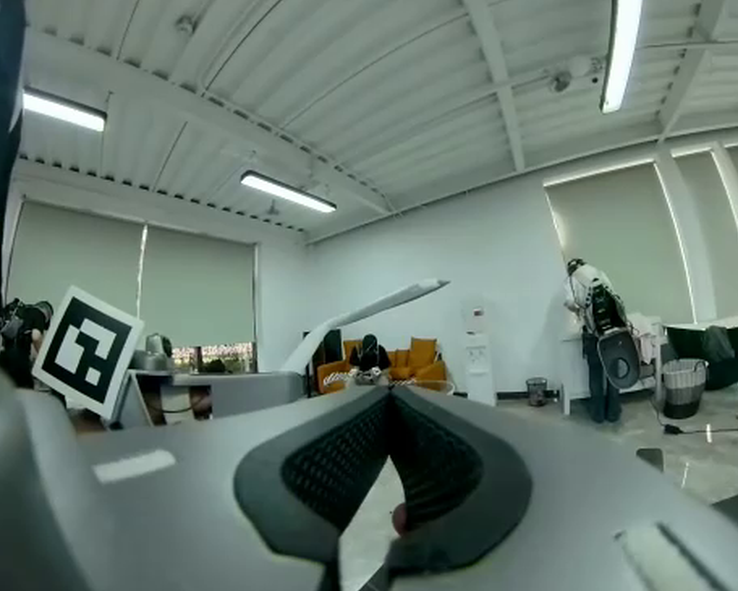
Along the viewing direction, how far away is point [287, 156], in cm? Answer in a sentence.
Point [287, 156] is at a depth of 195.3cm.
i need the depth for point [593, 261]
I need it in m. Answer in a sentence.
The z-distance from the camera to point [593, 261] is 1.980m.
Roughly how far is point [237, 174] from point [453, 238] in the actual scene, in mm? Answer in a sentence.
The estimated distance from point [453, 238] to point [237, 174] is 2694mm.
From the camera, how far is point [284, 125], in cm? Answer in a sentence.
From where the picture was taken, point [284, 125] is about 171.8cm away.
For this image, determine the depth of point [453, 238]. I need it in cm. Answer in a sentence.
Point [453, 238] is at a depth of 290.2cm.
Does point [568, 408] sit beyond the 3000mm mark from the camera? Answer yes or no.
No.
